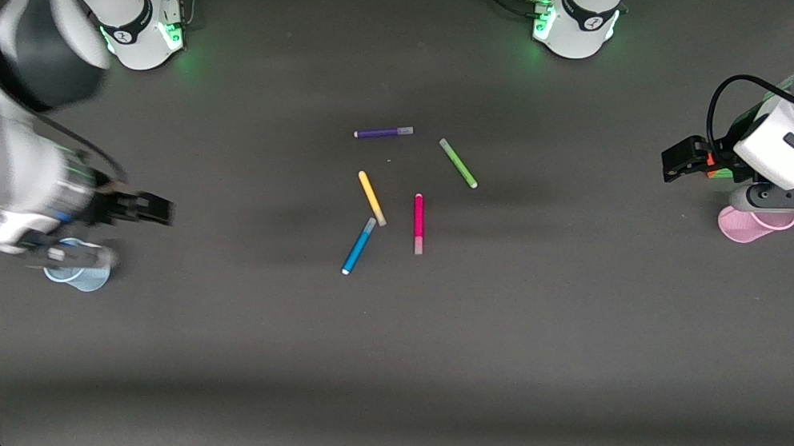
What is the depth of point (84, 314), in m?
1.060
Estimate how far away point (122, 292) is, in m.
1.071
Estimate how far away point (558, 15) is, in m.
1.161
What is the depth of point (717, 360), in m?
0.977
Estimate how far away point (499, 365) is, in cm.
99.4
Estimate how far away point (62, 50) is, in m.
0.476
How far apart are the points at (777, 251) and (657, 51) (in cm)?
50.7
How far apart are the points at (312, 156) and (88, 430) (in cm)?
70.1
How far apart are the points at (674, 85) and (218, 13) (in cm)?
110.2
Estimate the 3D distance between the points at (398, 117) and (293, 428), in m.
0.696
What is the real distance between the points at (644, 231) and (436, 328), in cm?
47.8
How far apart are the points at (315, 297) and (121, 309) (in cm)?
39.6
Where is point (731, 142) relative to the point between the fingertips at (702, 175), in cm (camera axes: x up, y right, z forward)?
2.8, -4.3, -11.2
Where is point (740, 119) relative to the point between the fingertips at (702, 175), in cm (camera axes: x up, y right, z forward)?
5.3, -3.6, -11.5
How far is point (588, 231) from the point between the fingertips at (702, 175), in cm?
39.6
